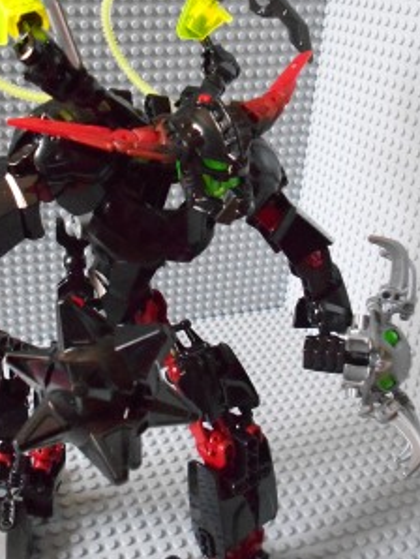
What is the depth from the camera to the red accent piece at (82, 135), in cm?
22.9
